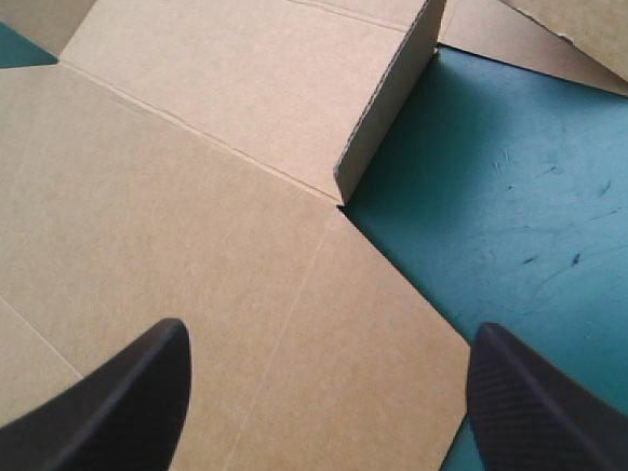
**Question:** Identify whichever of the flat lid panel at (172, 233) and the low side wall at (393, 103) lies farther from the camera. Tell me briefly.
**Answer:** That would be the flat lid panel.

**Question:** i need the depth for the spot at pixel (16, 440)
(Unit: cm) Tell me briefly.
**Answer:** It's about 7.3 cm away.

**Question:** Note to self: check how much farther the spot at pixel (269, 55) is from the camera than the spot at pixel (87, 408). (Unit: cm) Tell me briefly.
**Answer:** The gap is 24.0 cm.

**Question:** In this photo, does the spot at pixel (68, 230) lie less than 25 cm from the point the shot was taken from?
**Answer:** no

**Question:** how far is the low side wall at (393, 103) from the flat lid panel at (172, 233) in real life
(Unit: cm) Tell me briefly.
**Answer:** They're about 16.3 cm apart.

